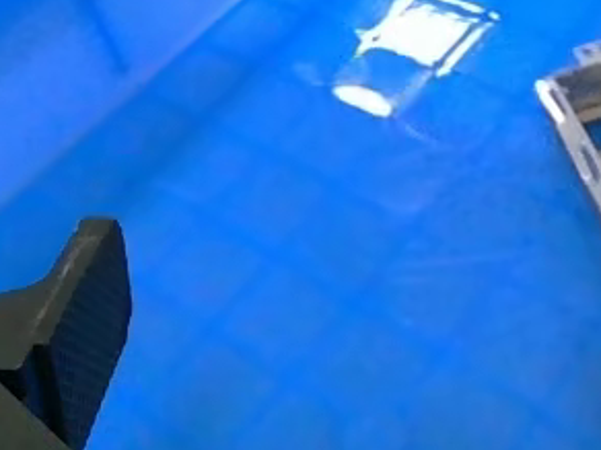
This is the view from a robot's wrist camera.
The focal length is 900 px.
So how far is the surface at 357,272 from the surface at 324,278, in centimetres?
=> 1.0 cm
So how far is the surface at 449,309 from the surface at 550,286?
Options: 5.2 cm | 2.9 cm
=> 2.9 cm
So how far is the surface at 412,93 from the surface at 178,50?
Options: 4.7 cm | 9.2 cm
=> 9.2 cm
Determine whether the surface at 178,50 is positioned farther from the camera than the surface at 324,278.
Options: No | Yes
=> Yes
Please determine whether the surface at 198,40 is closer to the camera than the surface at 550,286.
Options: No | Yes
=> No
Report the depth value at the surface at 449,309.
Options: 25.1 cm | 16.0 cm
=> 25.1 cm
